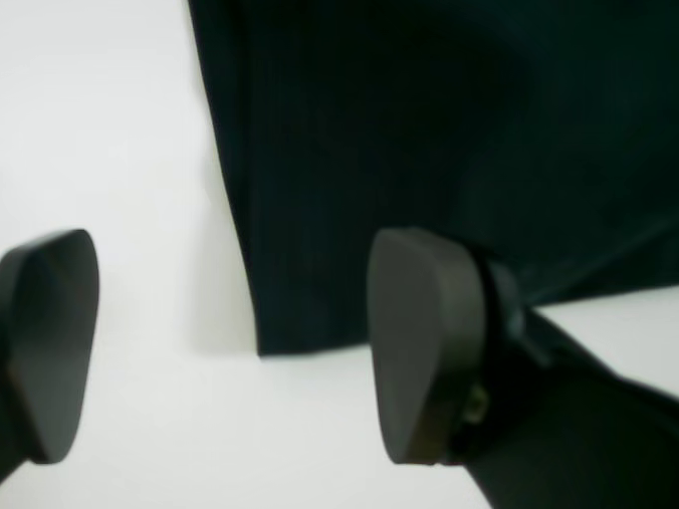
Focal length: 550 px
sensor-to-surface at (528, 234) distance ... 197 mm
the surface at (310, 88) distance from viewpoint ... 191 mm
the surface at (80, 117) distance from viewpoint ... 193 mm
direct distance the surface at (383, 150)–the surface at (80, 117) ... 110 mm
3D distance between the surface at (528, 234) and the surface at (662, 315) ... 51 mm
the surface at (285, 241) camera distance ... 196 mm
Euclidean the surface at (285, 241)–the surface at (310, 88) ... 52 mm
